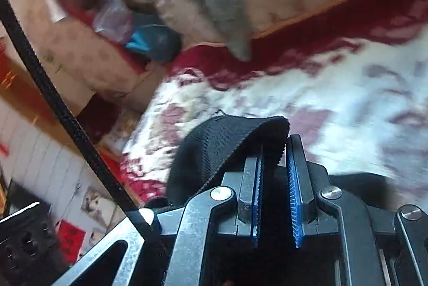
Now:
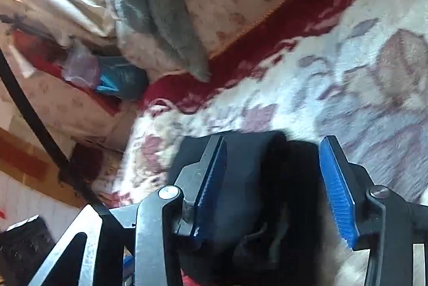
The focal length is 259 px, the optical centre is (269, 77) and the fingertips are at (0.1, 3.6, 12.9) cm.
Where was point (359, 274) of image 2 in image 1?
out of view
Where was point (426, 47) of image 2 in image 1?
out of view
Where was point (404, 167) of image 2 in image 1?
out of view
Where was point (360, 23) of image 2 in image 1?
out of view
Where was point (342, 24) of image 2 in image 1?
[423, 40]
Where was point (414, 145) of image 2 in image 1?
out of view
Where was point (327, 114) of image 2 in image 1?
[400, 143]
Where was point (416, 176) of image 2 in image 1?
out of view
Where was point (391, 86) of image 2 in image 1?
out of view
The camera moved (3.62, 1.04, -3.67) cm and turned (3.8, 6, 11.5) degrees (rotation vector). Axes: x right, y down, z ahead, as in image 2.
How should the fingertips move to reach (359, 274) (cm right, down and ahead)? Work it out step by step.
In image 1: out of view, so can't triangulate
Depth by eye ≈ 11.2 cm
Right of the camera ≈ 5.3 cm
Down from the camera ≈ 11.5 cm
From the fingertips = (right, down, depth) − fingertips = (5.3, 11.5, 11.2) − (0.1, 3.6, 12.9) = (5.2, 7.9, -1.7) cm
Would the fingertips close on that exact spot? no
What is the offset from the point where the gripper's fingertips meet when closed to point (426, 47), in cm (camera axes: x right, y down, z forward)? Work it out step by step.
In image 1: out of view, so can't triangulate
Depth by eye ≈ 15.3 cm
Right of the camera ≈ 10.8 cm
Down from the camera ≈ -2.0 cm
From the fingertips = (right, down, depth) − fingertips = (10.8, -2.0, 15.3) − (0.1, 3.6, 12.9) = (10.7, -5.6, 2.4) cm
Would the fingertips close on that exact spot? no
